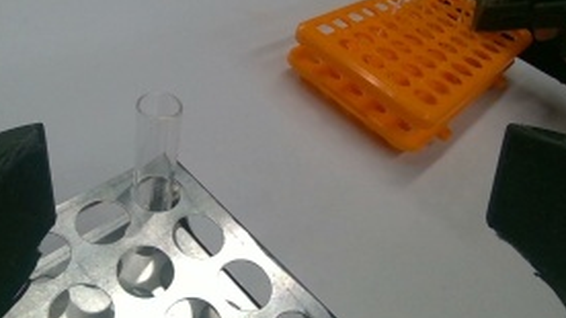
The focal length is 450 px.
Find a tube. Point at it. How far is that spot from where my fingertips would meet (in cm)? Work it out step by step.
Where the fingertips would meet: pixel (261, 160), depth ≈ 11.4 cm
Tube: pixel (158, 105), depth ≈ 14.4 cm
Forward = object depth − fingertip depth = 14.4 − 11.4 = 3.0 cm
Right of the fingertips ≈ -3.0 cm
Down from the fingertips ≈ -1.6 cm
Distance = √(forward² + right² + down²) = √(3.0² + (-3.0)² + (-1.6)²) = 4.5 cm
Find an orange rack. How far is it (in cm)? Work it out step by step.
Position in the image: (394, 56)
Opposite edges: (345, 7), (474, 98)
Apparent size = √((474 − 345)² + (98 − 7)²) = 158 px
True size ≈ 12.6 cm
Distance = focal length × true size / apparent size = 450 × 12.6 / 158 = 35.9 cm
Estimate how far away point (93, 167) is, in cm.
26.2
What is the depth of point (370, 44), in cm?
35.2
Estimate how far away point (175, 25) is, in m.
0.389
